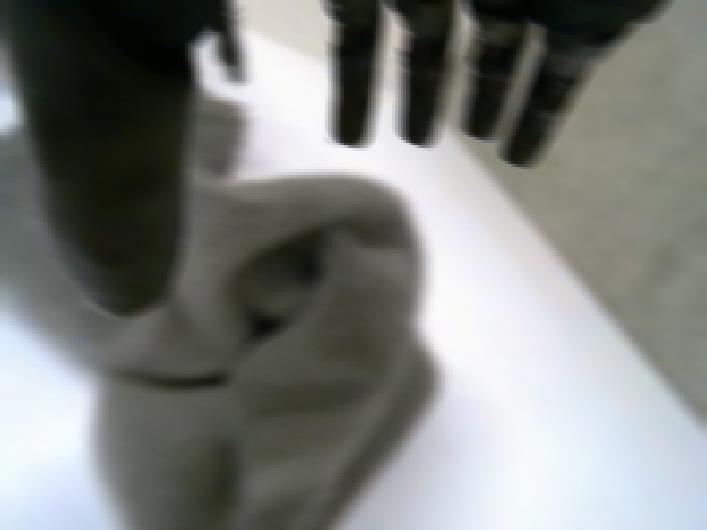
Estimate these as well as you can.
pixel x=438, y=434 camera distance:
35 cm.
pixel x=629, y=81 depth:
65 cm.
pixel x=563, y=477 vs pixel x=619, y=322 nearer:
Pixel x=563, y=477.
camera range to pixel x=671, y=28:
61 cm.
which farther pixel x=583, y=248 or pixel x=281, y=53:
Pixel x=281, y=53.
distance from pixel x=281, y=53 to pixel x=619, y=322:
71 cm.
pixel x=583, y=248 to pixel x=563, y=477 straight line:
41 cm.
